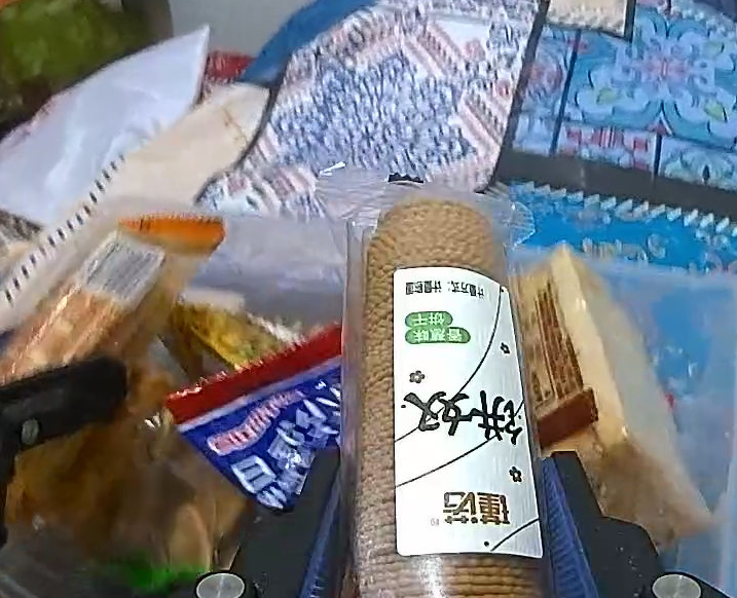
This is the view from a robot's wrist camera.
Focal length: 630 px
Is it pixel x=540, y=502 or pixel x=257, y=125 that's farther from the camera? Pixel x=257, y=125.
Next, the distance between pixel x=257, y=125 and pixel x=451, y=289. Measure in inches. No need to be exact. About 14 inches.
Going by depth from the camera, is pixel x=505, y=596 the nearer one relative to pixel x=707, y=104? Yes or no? Yes.
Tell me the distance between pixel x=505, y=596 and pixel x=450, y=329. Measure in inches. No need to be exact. About 2 inches.
